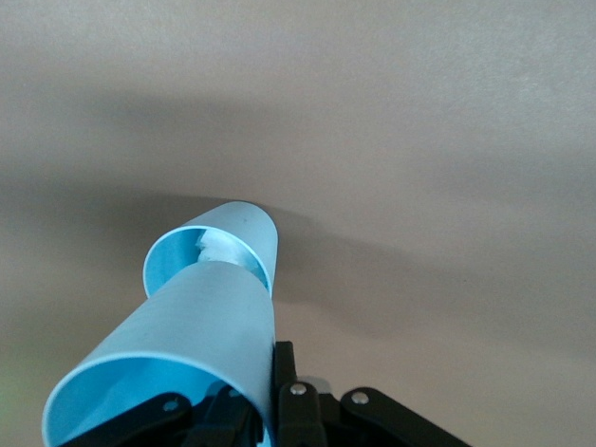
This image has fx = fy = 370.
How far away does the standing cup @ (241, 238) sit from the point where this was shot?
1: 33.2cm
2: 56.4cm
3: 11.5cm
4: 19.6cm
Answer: 4: 19.6cm
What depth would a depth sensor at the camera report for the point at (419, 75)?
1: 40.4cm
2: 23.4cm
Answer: 2: 23.4cm
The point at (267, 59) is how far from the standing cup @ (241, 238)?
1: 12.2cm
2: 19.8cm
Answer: 1: 12.2cm
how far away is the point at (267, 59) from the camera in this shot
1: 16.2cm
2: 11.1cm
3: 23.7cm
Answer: 3: 23.7cm
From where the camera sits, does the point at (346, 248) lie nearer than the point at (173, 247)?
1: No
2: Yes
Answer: 1: No
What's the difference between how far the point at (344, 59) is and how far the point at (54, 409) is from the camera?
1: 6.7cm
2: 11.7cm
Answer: 2: 11.7cm
